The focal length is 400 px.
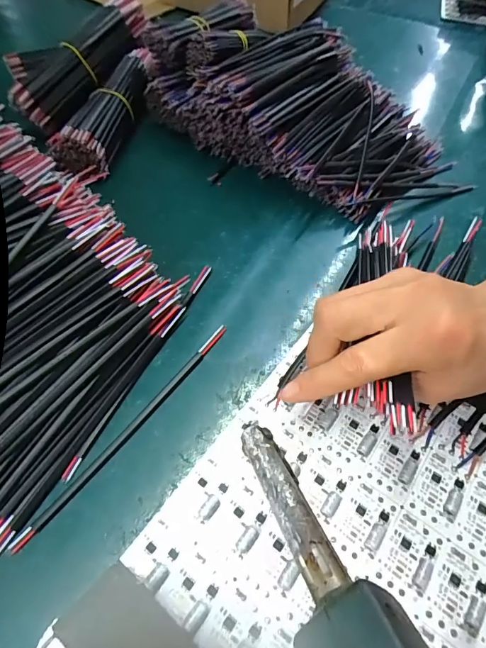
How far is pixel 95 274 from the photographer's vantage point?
0.842 feet

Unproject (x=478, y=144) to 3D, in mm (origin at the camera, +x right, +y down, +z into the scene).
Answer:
(244, -185, 413)

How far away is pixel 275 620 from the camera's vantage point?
185mm

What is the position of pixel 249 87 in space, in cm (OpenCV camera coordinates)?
(0.5, -18.8, 31.8)

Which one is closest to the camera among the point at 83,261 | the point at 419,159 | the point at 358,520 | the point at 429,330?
the point at 429,330

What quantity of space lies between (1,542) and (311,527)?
165mm

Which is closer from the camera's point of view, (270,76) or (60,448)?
(60,448)

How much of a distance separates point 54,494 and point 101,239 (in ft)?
0.516

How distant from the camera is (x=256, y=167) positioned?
1.250 ft

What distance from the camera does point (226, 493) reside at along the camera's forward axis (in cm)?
21.7

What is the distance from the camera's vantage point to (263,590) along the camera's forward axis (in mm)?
192

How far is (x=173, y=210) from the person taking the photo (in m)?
0.362

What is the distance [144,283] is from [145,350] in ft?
0.148

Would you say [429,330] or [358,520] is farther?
[358,520]

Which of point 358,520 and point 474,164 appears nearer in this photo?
point 358,520

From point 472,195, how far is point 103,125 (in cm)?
35.3

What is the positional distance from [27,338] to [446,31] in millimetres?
662

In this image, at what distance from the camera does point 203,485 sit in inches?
8.65

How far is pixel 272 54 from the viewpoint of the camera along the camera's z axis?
0.346 metres

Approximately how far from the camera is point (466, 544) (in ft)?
0.663

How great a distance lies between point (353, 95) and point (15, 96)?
0.317 metres

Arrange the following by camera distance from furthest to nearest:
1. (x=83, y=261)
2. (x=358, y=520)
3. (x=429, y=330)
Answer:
(x=83, y=261), (x=358, y=520), (x=429, y=330)

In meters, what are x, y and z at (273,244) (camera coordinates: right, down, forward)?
(0.026, -0.067, 0.334)
